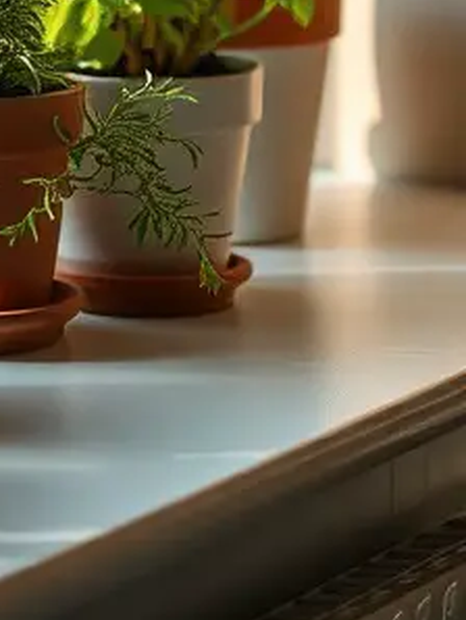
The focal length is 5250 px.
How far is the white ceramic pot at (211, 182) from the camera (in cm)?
268.0
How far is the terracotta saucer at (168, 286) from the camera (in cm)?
267.0
